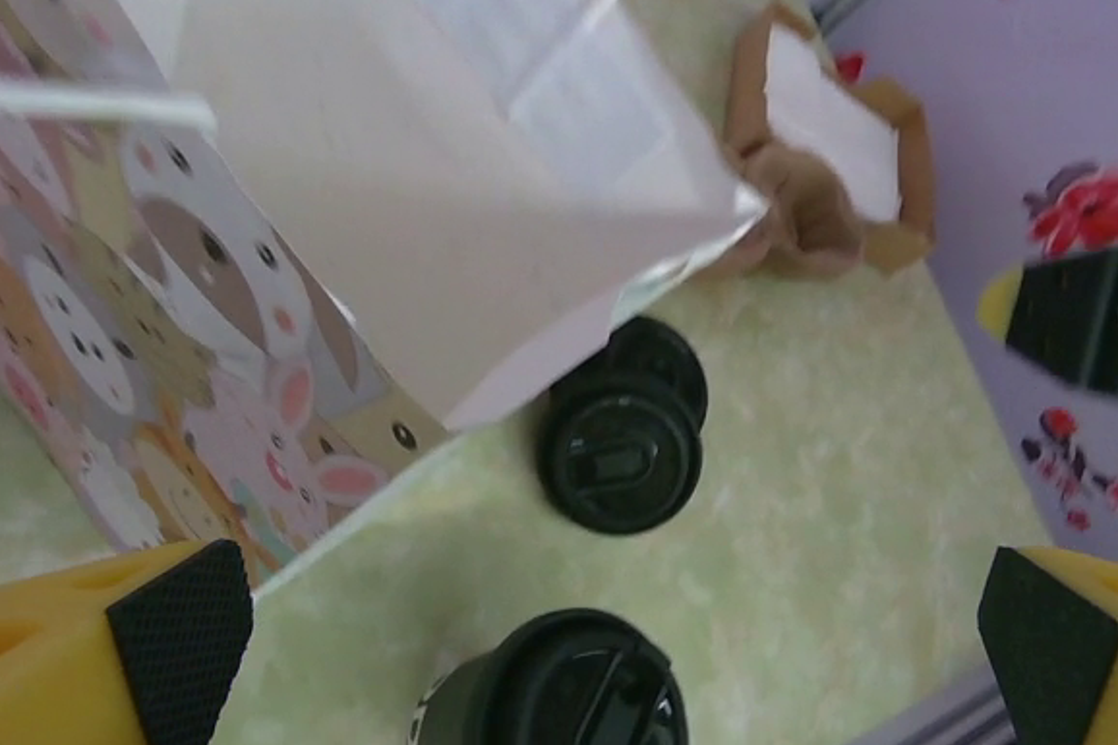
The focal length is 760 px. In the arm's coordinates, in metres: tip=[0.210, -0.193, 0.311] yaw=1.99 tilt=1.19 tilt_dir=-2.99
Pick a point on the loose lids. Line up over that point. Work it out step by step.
Loose lids: pixel (617, 444)
Going straight down, the gripper lands at: (210, 712)
Error right in the picture ≈ 0.153 m
Error up in the picture ≈ 0.130 m
Picture right, in the arm's axes = (cos(yaw), sin(yaw)) = (cos(1.99), sin(1.99)) = (-0.407, 0.913)
Picture up, in the arm's axes = (-sin(yaw), cos(yaw)) = (-0.913, -0.407)
Move = error right * picture right + error up * picture up = 0.153 * (-0.407, 0.913) + 0.130 * (-0.913, -0.407) = (-0.181, 0.087) m
Target = tip + move = (0.210, -0.193) + (-0.181, 0.087) = (0.029, -0.106) m
Distance to move = sqrt((-0.181)^2 + 0.087^2) = 0.201 m
Lined up before moving (within 0.02 m)? 0.201 >= 0.02, so no
